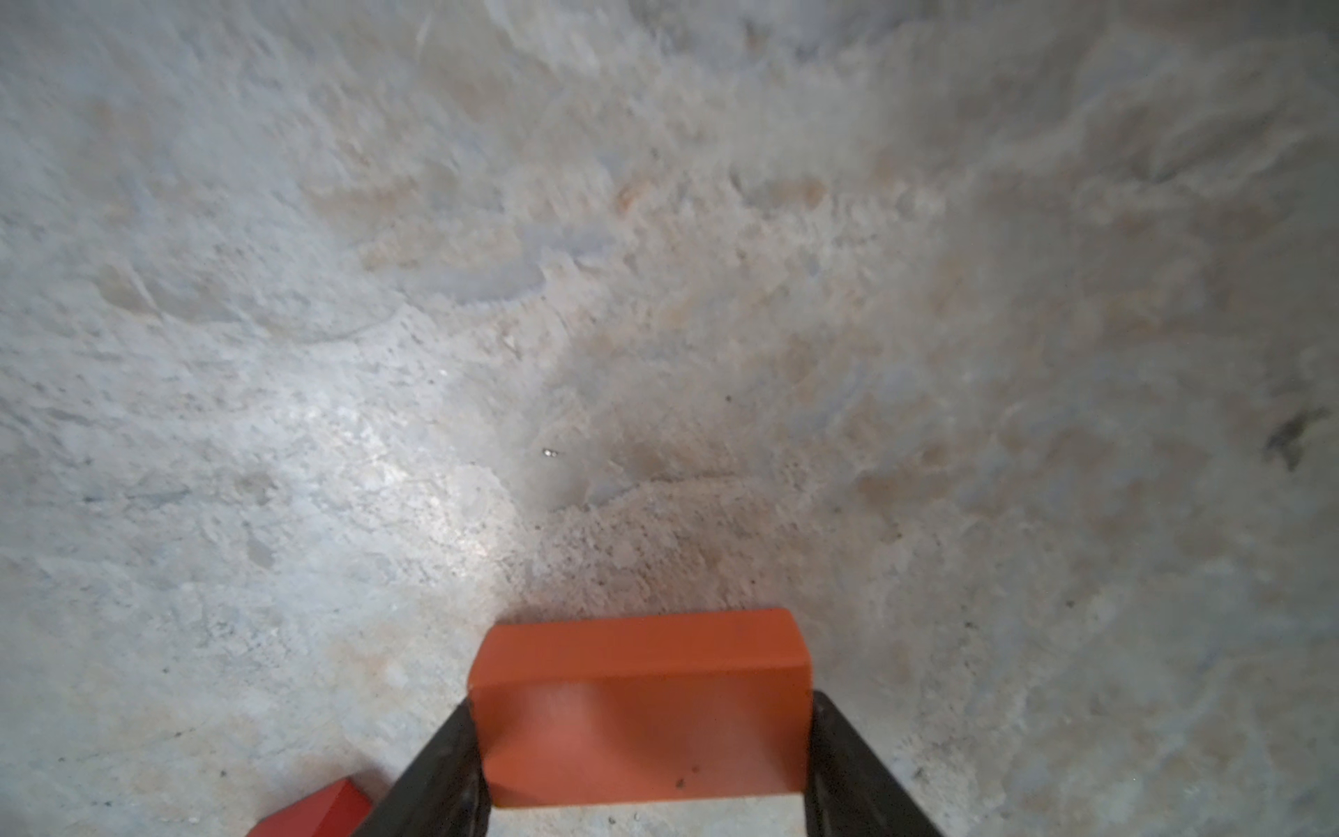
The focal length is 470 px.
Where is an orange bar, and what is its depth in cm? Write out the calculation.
Pixel: (653, 707)
Opposite edges: (473, 718), (811, 699)
Apparent size = √((811 − 473)² + (718 − 699)²) = 339 px
Real size ≈ 6.0 cm
Depth = focal length × real size / apparent size = 470 × 6.0 / 339 = 8.3 cm
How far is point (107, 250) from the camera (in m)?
0.074
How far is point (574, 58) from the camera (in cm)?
6.7
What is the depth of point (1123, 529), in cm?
8.8
